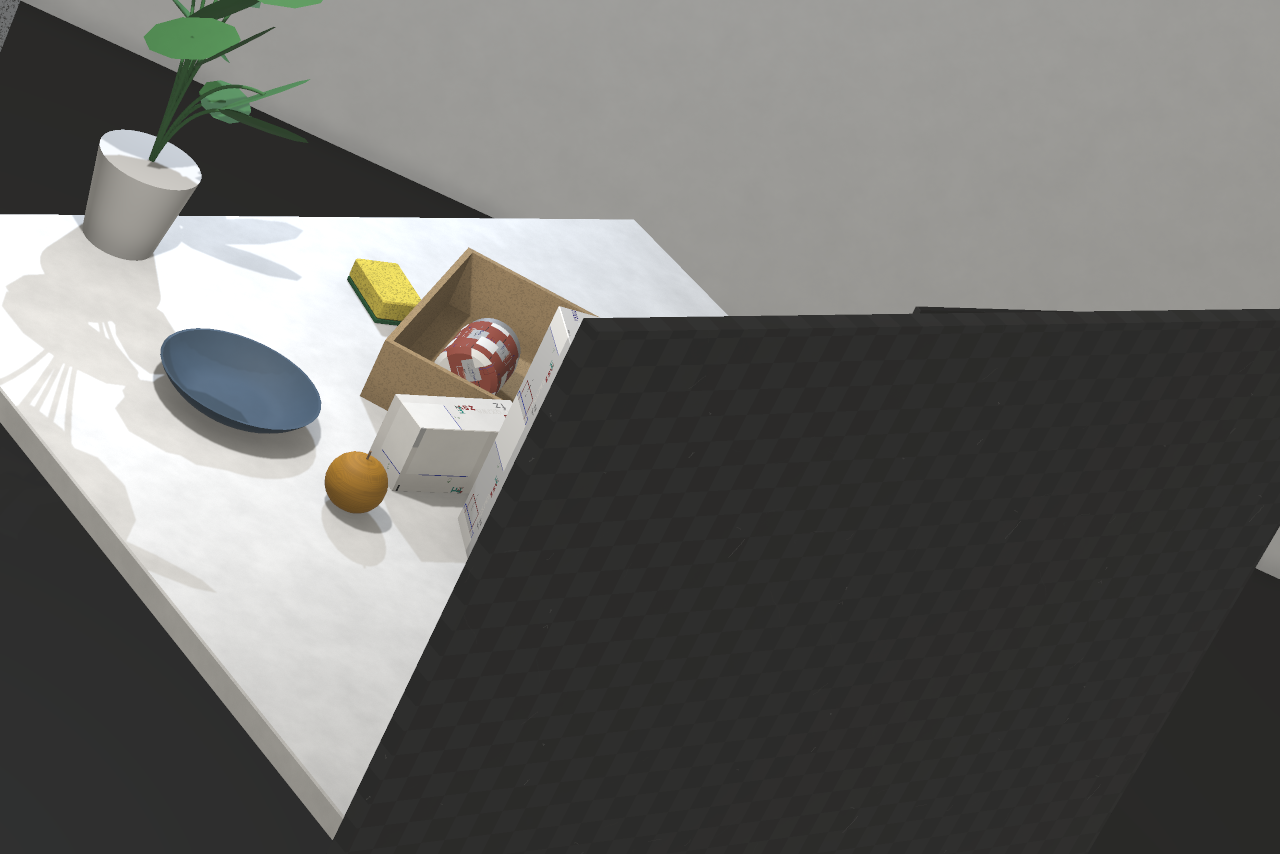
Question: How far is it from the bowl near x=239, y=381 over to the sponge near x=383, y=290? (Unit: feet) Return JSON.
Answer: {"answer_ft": 1.0}

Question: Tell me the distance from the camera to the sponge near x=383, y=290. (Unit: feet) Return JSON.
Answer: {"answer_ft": 15.6}

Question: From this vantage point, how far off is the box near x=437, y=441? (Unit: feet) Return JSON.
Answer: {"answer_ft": 14.6}

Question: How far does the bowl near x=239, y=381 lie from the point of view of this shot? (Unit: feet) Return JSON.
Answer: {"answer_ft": 14.8}

